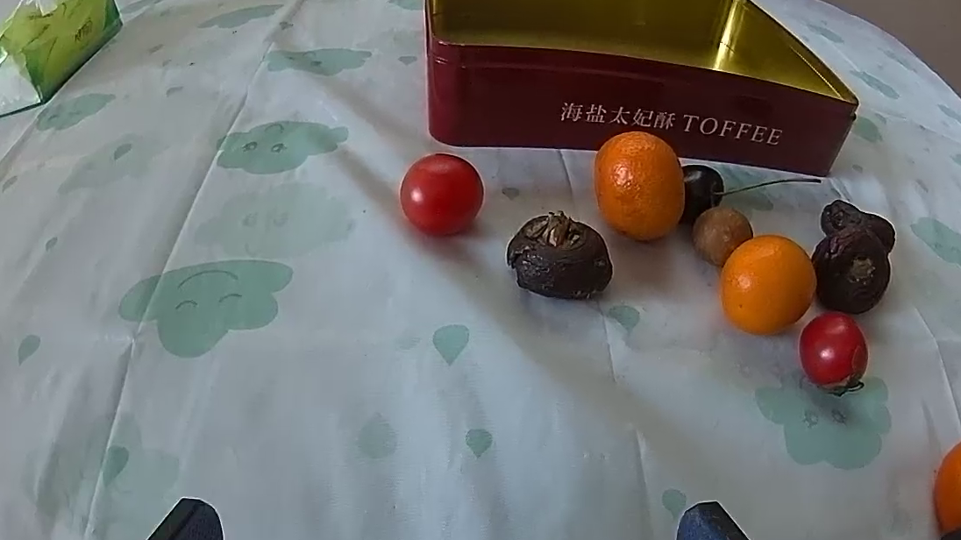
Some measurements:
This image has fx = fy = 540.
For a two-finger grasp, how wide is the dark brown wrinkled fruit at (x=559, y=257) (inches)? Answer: 1.4
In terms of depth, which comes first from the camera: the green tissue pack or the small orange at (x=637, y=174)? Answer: small orange
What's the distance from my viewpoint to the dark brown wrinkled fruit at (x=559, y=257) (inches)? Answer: 6.9
